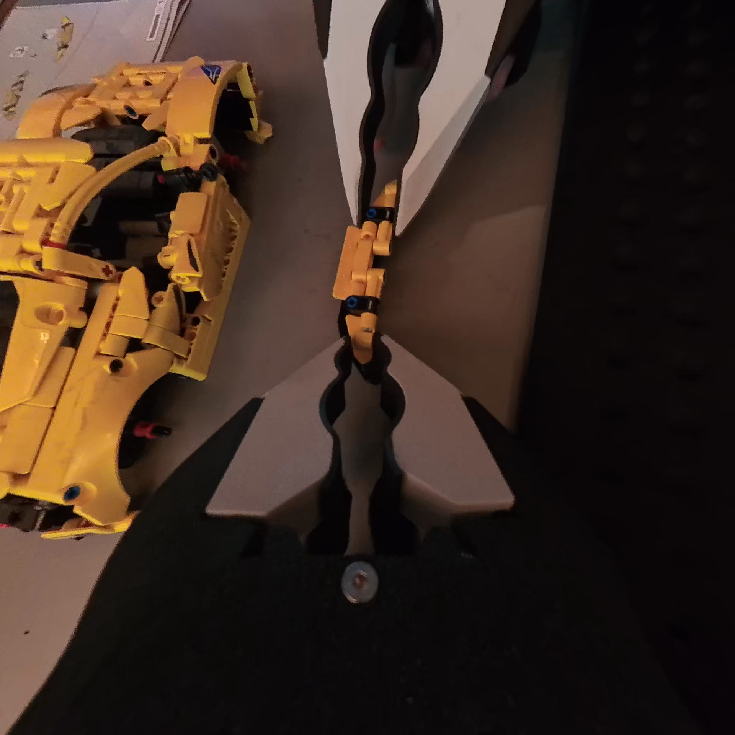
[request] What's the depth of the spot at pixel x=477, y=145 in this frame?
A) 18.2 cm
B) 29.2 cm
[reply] A) 18.2 cm
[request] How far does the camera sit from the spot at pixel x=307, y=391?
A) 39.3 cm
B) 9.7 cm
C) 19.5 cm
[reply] B) 9.7 cm
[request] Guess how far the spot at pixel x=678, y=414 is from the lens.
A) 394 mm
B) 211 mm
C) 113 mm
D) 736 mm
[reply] C) 113 mm
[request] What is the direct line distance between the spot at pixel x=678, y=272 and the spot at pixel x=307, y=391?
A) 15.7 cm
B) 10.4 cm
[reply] A) 15.7 cm
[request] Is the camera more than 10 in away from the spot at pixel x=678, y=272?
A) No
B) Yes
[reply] A) No
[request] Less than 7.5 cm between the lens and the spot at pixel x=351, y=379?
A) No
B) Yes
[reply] A) No
